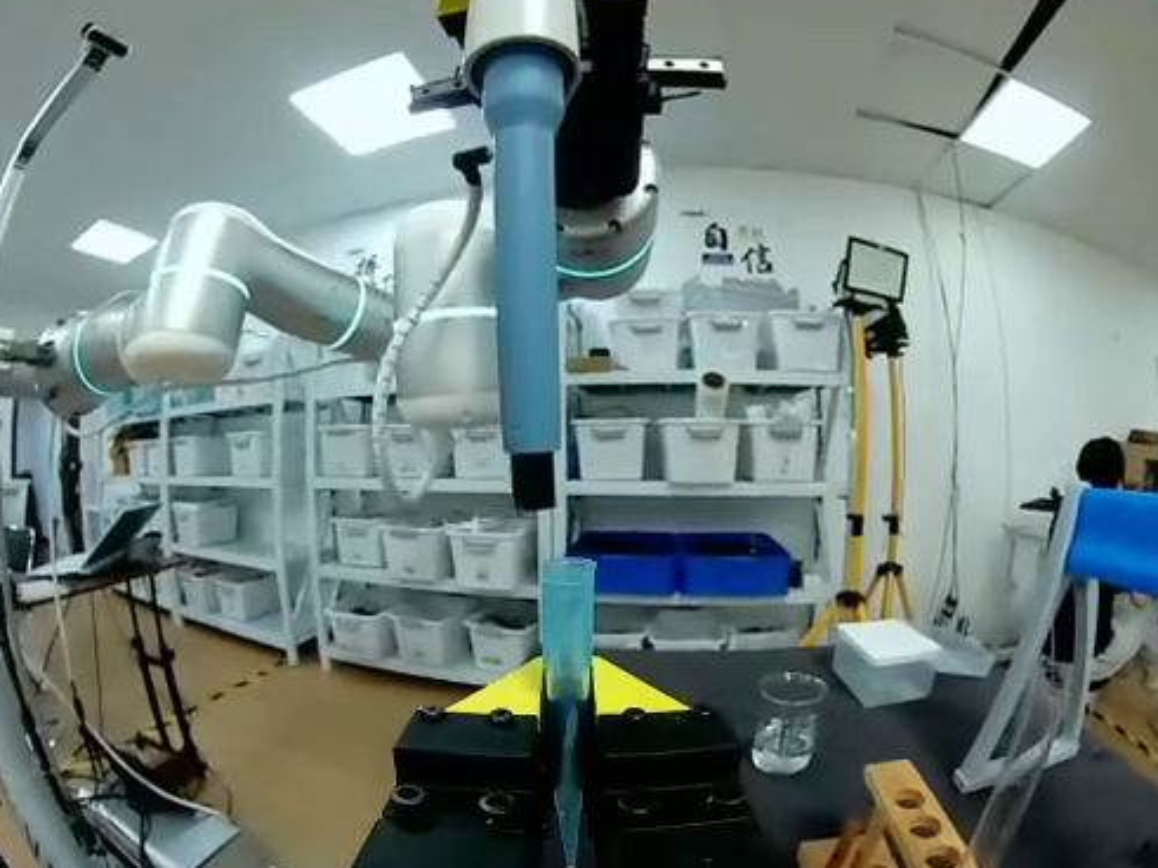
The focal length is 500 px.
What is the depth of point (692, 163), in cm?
220.7
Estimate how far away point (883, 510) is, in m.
2.103
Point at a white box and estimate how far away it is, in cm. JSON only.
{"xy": [612, 444], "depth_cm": 188.7}
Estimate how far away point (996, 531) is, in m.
1.999
